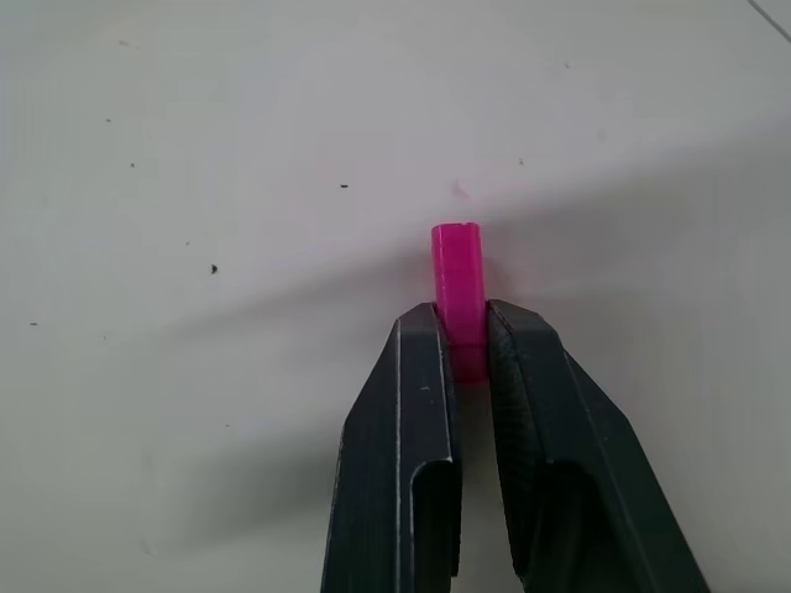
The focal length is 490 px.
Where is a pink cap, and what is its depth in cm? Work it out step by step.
Pixel: (454, 241)
Endpoints: (455, 224), (466, 382)
Apparent size = √((466 - 455)² + (382 - 224)²) = 158 px
Physical size ≈ 3.0 cm
Depth = focal length · physical size / apparent size = 490 · 3.0 / 158 = 9.3 cm
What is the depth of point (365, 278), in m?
0.11
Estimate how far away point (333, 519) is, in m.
0.06
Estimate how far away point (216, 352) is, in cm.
10.8
